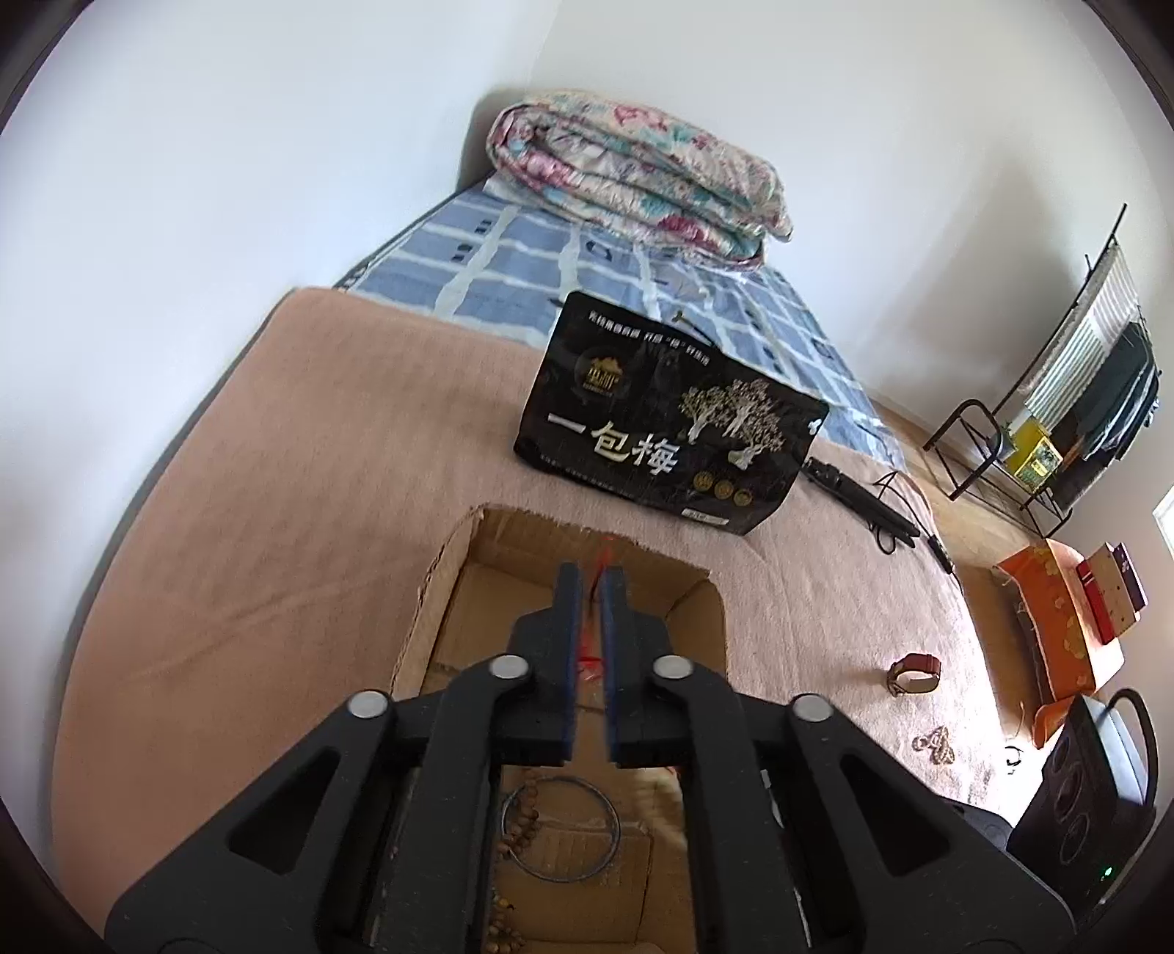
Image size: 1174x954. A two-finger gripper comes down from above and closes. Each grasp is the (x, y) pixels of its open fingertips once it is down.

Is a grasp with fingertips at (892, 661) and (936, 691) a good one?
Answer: Yes

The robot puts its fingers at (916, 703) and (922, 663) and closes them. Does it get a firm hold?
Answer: Yes

